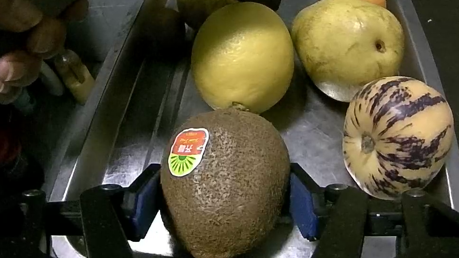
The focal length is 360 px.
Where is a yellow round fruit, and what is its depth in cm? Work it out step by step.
Pixel: (242, 53)
Edges: (192, 52), (293, 61)
Apparent size = sqrt((293 - 192)^2 + (61 - 52)^2) = 101 px
Real size ≈ 5.2 cm
Distance = focal length * real size / apparent size = 360 * 5.2 / 101 = 18.5 cm
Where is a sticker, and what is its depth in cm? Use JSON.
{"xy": [186, 152], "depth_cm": 12.5}
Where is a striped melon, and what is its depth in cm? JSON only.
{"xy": [398, 124], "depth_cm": 12.6}
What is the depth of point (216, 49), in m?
0.173
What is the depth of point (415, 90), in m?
0.131
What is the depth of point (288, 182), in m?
0.131
